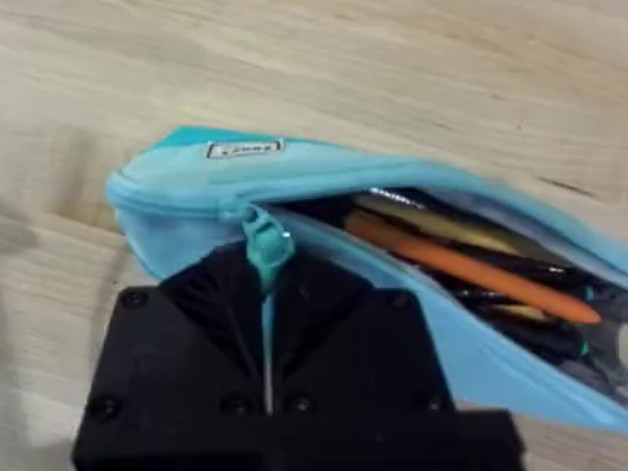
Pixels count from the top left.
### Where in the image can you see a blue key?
not visible

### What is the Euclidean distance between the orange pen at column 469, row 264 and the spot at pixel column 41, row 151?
21.6 cm

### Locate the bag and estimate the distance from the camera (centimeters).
column 375, row 258, 20.3 cm

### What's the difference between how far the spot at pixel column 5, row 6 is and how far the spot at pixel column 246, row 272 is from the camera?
10.2 cm

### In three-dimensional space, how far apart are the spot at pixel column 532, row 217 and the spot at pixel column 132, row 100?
19.6 cm

